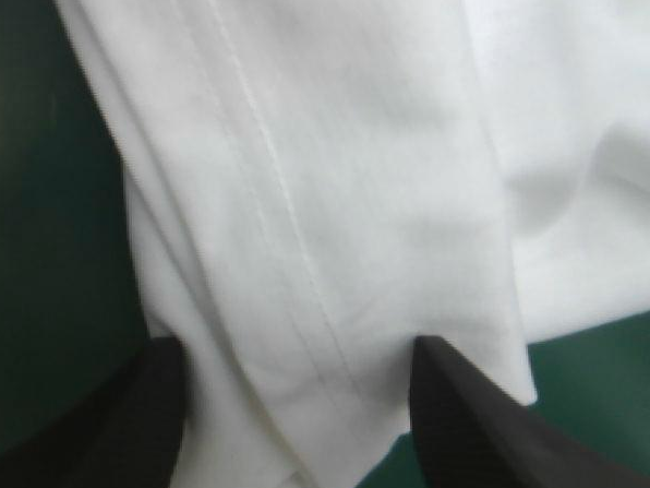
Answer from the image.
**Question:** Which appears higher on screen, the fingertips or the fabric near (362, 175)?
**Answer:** The fabric near (362, 175) is higher in the picture.

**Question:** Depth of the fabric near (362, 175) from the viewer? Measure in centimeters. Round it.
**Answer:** 11 centimetres.

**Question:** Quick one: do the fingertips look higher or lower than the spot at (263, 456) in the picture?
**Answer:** The fingertips are higher in the picture.

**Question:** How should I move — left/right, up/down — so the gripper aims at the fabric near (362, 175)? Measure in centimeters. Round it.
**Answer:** 1 centimetre right / 4 centimetres up.

